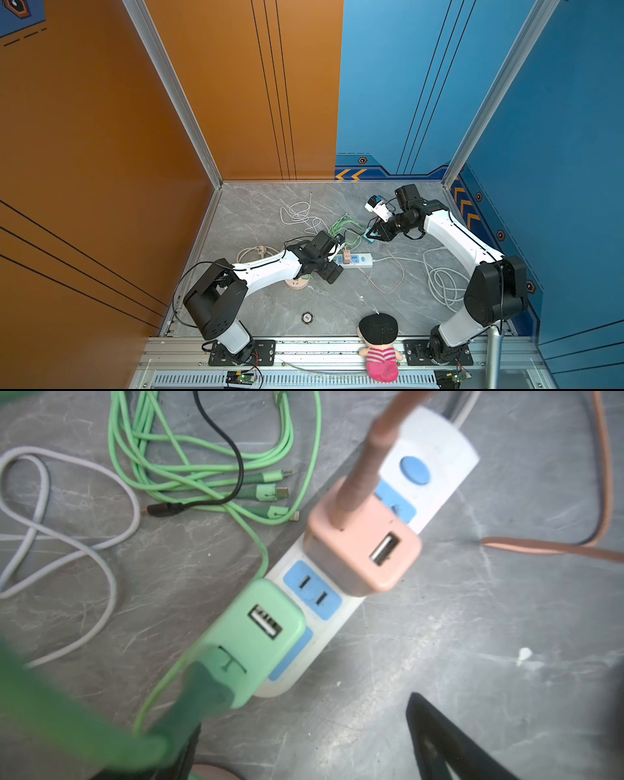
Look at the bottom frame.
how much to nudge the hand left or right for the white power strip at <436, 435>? Right by 8.2 cm
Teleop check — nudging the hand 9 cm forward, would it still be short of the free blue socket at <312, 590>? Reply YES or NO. NO
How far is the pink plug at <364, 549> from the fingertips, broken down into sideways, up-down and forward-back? Right by 2.3 cm, up by 6.2 cm, forward by 1.3 cm
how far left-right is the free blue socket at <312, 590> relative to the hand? Right by 0.6 cm
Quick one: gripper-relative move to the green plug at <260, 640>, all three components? Left by 1.4 cm, up by 3.7 cm, back by 0.2 cm
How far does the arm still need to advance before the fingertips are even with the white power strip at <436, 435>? 9.4 cm
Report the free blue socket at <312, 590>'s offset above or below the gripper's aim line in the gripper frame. Up by 2.7 cm
